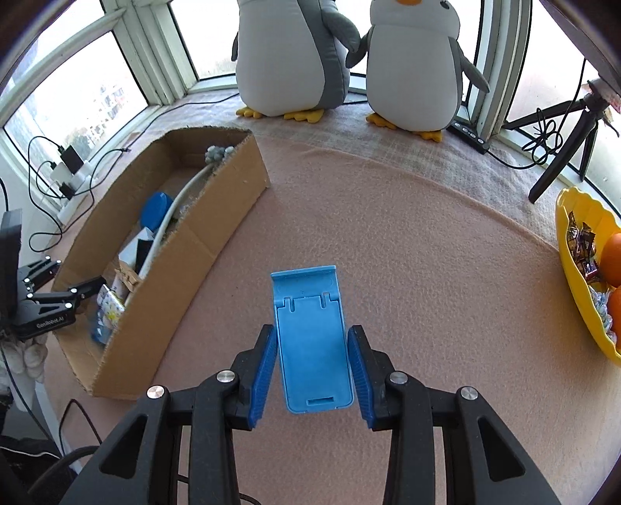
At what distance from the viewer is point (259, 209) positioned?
0.223 metres

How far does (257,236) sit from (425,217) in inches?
6.05

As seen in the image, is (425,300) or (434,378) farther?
(425,300)

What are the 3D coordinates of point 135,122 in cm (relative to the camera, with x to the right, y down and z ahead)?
(-46.5, -38.8, 41.1)

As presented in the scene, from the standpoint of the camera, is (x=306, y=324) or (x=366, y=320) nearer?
(x=306, y=324)

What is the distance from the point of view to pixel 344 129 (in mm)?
272

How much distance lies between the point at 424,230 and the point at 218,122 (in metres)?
0.367

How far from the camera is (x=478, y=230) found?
0.186 meters

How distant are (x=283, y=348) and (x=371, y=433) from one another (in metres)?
0.091

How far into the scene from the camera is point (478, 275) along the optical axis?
168 millimetres

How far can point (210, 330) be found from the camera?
0.580 ft

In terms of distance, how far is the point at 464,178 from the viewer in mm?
218

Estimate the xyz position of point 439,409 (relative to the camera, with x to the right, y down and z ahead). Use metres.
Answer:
(0.044, 0.048, 0.064)

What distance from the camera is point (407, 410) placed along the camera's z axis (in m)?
0.061

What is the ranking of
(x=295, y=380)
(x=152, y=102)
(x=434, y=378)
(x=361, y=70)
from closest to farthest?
(x=295, y=380) < (x=434, y=378) < (x=361, y=70) < (x=152, y=102)

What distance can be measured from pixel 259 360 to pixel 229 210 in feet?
0.465

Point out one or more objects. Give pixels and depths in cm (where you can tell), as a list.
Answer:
- bowl [575, 280]
- stand [313, 342]: 11.7 cm

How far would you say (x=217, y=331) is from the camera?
17.6 centimetres
